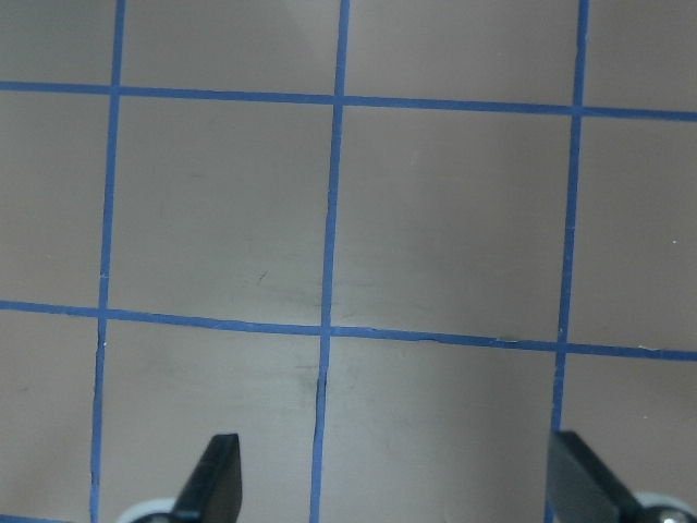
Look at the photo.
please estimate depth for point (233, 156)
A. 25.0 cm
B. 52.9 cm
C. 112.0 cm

B

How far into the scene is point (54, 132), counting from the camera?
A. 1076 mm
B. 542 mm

B

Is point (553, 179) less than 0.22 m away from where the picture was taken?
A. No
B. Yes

A

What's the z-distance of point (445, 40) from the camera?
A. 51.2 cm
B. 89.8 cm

A

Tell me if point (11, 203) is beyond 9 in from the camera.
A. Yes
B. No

A

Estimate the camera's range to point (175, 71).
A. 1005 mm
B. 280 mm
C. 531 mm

C

